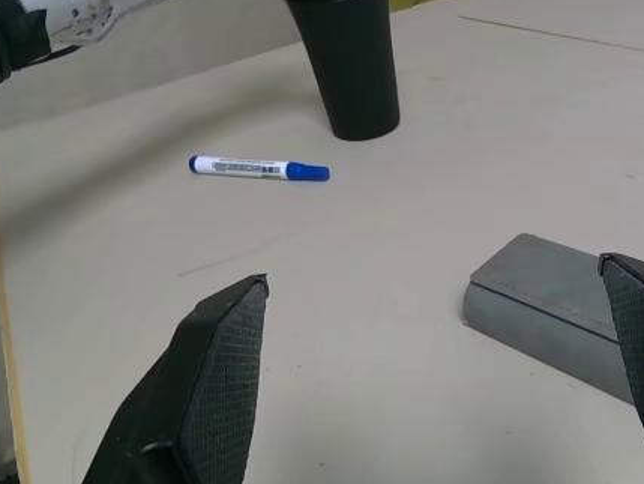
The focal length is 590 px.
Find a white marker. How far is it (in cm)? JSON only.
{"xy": [203, 166], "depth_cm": 50.2}
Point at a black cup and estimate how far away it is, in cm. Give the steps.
Pixel: (340, 9)
Edges: (310, 60), (393, 53)
Apparent size = sqrt((393 - 310)^2 + (60 - 53)^2) = 83 px
Actual size: about 6.9 cm
Distance = focal length * actual size / apparent size = 590 * 6.9 / 83 = 49.0 cm
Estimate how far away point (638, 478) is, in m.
0.226
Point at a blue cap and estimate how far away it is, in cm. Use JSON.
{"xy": [299, 173], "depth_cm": 46.8}
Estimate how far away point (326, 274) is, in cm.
36.4
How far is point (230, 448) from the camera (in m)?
0.106
